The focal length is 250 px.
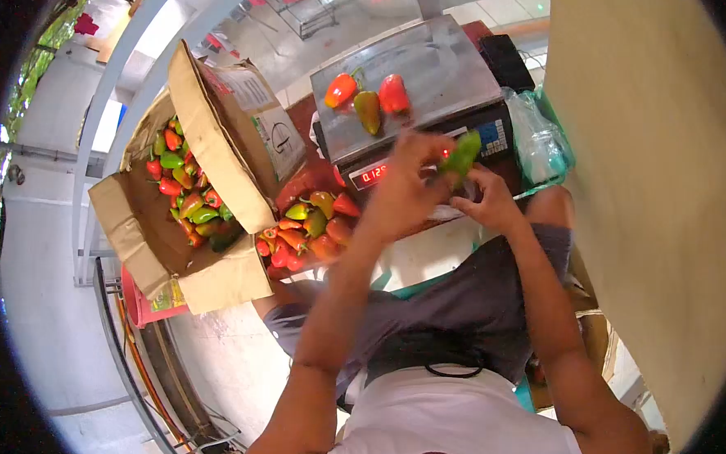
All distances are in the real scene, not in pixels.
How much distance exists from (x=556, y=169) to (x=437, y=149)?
312 mm

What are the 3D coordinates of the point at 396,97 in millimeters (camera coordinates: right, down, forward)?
(55, -217, 380)

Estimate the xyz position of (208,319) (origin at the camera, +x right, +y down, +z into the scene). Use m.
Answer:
(-1.148, 0.696, 1.515)

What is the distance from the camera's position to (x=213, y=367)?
156.1cm

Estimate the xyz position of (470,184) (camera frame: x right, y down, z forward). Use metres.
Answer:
(0.183, -0.071, 0.400)

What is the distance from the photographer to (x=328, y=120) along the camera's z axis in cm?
46.4

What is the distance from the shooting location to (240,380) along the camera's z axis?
1.401 m

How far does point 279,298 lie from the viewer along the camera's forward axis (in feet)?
1.807

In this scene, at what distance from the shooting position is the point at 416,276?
3.144ft

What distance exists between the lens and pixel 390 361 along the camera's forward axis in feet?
1.319

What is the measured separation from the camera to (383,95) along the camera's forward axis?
1.251 feet

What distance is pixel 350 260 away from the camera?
30.0 cm

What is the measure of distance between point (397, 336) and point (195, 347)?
7.162 feet

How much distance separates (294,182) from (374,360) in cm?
46.4

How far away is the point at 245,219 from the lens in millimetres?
335
